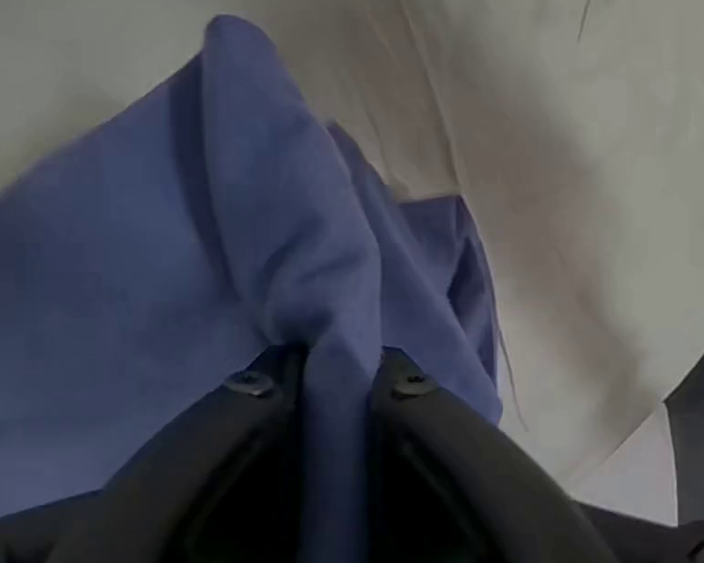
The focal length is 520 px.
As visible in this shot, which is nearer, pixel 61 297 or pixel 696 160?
pixel 61 297

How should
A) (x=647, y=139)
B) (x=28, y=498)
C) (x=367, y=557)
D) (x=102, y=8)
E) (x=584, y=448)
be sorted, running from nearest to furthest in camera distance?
(x=367, y=557)
(x=28, y=498)
(x=102, y=8)
(x=584, y=448)
(x=647, y=139)

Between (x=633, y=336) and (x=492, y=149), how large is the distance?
0.130 metres

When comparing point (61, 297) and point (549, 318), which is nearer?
point (61, 297)

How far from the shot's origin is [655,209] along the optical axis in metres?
0.270

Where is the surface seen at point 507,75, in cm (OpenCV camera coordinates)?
(8.6, -10.8, 25.5)

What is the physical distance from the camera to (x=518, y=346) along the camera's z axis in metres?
0.244

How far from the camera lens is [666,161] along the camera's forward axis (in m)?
0.275

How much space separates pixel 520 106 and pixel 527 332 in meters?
0.118

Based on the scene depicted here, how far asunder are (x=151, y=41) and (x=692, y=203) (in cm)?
32.6

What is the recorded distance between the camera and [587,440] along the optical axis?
250mm

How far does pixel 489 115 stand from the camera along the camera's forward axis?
250 mm

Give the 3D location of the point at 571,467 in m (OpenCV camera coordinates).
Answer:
(0.110, 0.102, 0.247)

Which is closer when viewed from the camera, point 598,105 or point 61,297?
point 61,297

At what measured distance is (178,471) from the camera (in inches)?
2.89

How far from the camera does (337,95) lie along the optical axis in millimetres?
232

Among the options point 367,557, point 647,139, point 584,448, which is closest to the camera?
point 367,557

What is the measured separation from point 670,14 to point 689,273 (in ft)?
0.622

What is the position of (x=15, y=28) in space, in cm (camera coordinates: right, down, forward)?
(-17.1, -11.5, 19.9)

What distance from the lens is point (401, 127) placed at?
0.783 ft

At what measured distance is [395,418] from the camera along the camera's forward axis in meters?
0.088

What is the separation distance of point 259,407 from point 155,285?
0.375 ft

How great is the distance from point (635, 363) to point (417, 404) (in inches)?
8.71
